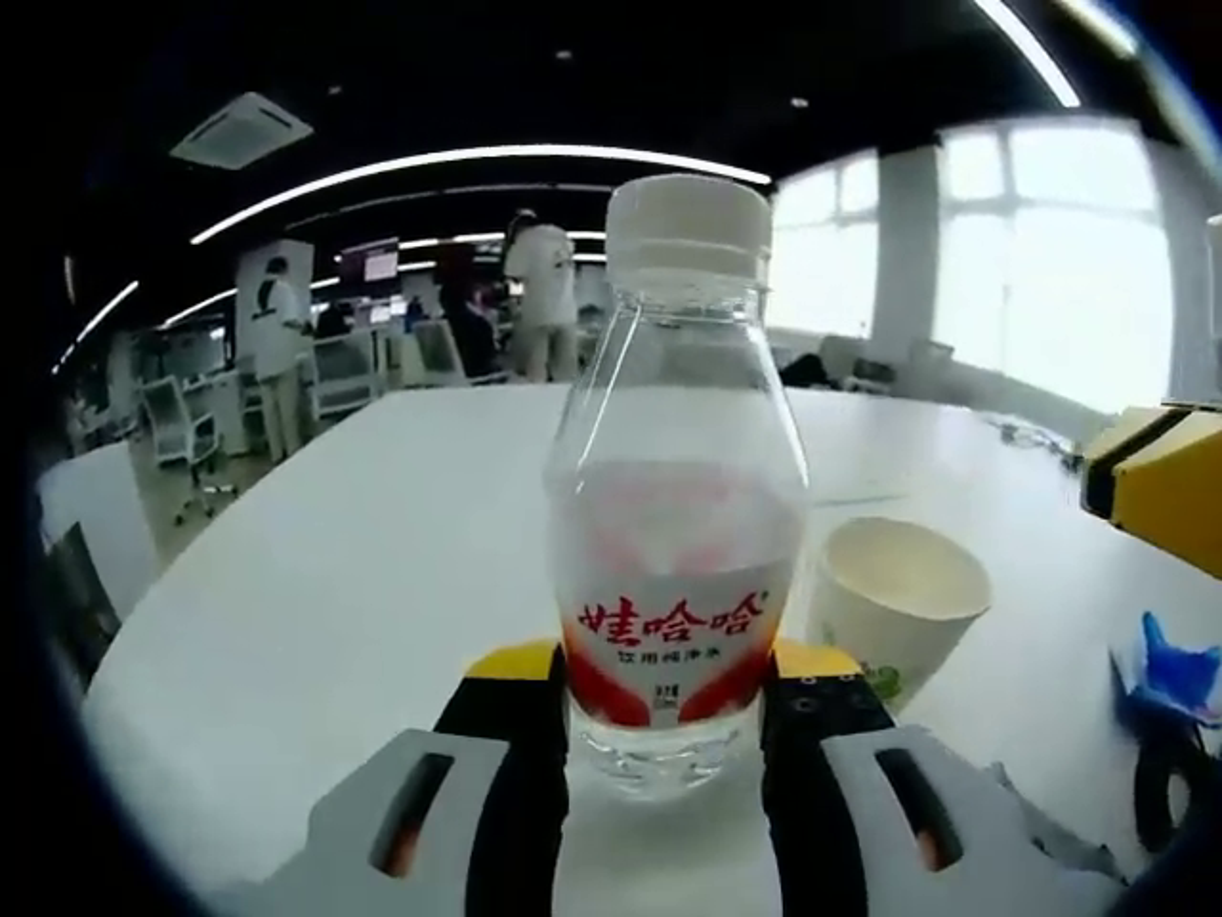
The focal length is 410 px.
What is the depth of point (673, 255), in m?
0.062
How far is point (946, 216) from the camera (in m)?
1.800
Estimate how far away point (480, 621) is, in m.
0.194
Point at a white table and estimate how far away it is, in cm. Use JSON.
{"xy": [325, 574], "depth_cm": 20.4}
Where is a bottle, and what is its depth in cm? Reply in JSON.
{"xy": [669, 516], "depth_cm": 6.7}
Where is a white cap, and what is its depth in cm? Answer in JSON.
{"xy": [690, 230], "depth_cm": 6.0}
